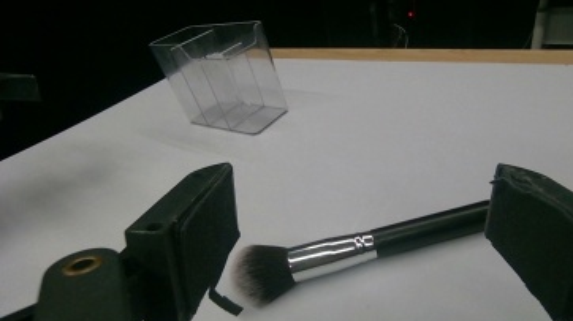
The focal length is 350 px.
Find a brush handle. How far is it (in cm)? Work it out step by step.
Pixel: (409, 234)
Endpoints: (429, 215), (436, 242)
Span in pixels = sqrt((436 - 429)^2 + (242 - 215)^2) = 28 px
Real span: about 1.6 cm
Depth = focal length * real span / span in pixels = 350 * 1.6 / 28 = 20.0 cm
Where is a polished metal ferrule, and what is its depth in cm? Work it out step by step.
Pixel: (330, 255)
Endpoints: (291, 266), (372, 243)
Span in pixels = sqrt((372 - 291)^2 + (266 - 243)^2) = 84 px
Real span: about 4.8 cm
Depth = focal length * real span / span in pixels = 350 * 4.8 / 84 = 20.0 cm
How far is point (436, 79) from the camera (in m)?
0.384
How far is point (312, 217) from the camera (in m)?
0.250
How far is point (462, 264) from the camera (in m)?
0.193
